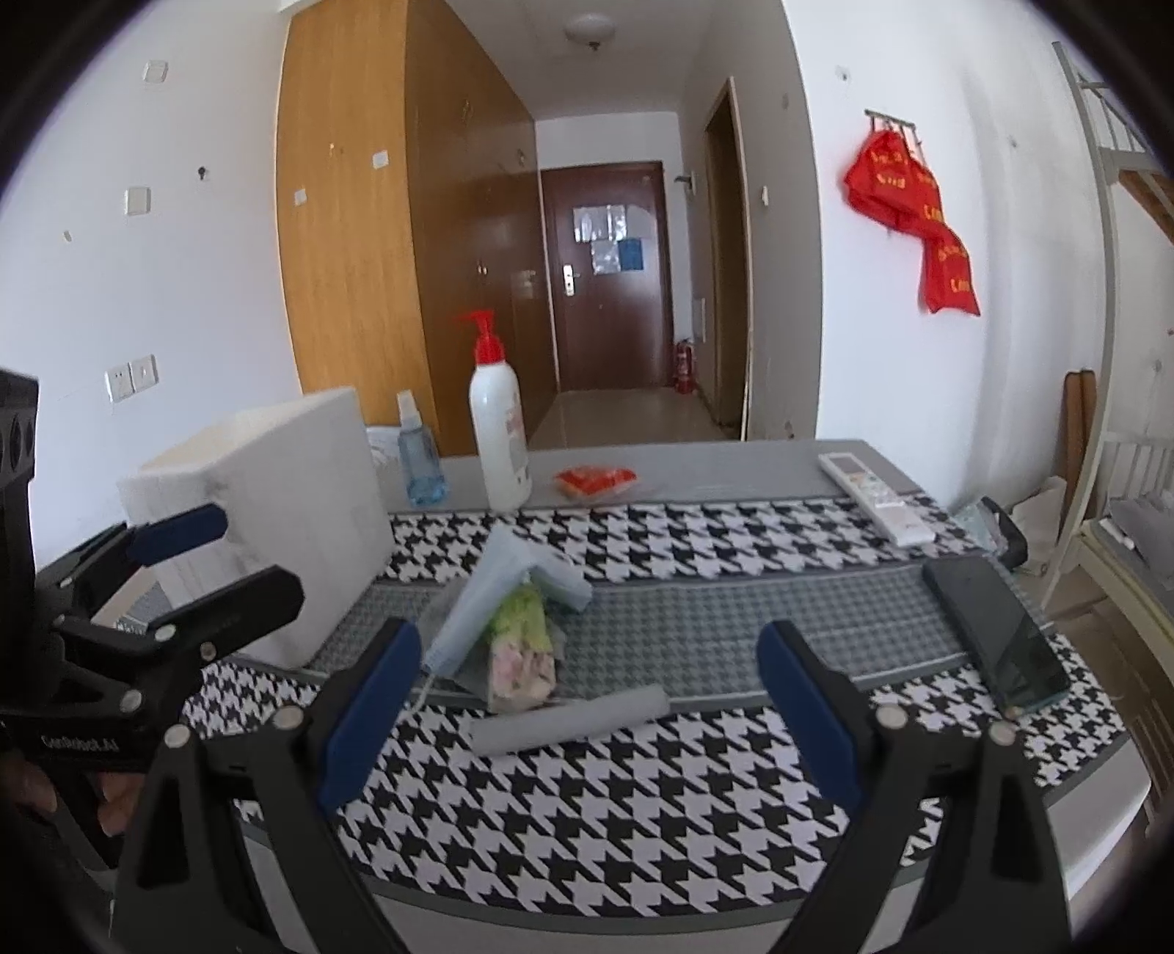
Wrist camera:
From the viewpoint of this photo, the remote at (877, 496) is 37.1 cm away.
Looking at the white foam box at (272, 514) and the red packet at (595, 481), what sits nearer the lens is the white foam box.
Of the blue spray bottle at (419, 459) and the grey foam roll at (569, 723), the one sitting further away is the blue spray bottle.
The estimated distance from the houndstooth cloth at (661, 808) to the floral tissue pack at (522, 650) is 11.2 cm.
Of the two, the blue face mask at (489, 595) and the white pump bottle at (500, 434), the one nearest the camera is the blue face mask.
Of the houndstooth cloth at (661, 808) and the floral tissue pack at (522, 650), nearest the camera position is the houndstooth cloth.
